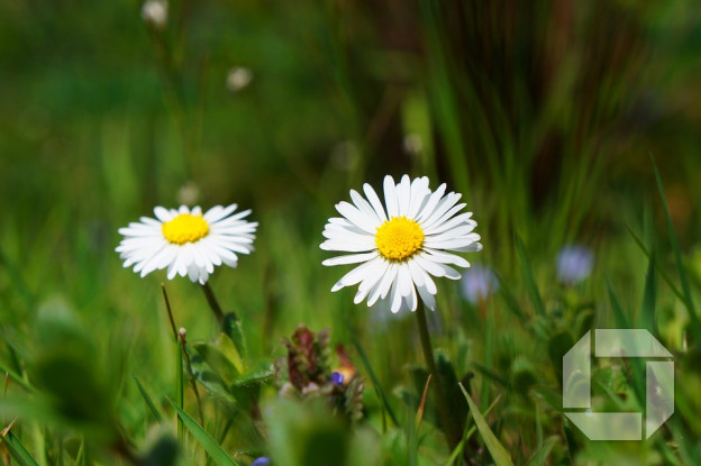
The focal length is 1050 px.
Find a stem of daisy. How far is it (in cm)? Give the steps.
Pixel: (437, 382)
Opposite edges: (419, 301), (454, 448)
Apparent size = √((454 - 419)² + (448 - 301)²) = 151 px
Actual size ≈ 2.2 cm
Depth = focal length × actual size / apparent size = 1050 × 2.2 / 151 = 15.3 cm
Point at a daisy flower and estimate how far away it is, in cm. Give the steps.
Pixel: (400, 241)
Opposite edges: (322, 263), (475, 222)
Apparent size = √((475 - 322)² + (263 - 222)²) = 158 px
Actual size ≈ 2.2 cm
Depth = focal length × actual size / apparent size = 1050 × 2.2 / 158 = 14.6 cm
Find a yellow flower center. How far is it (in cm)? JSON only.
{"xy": [399, 238], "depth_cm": 14.6}
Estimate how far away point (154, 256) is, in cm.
16.2
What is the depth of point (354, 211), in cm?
15.3
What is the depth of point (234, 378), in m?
0.158
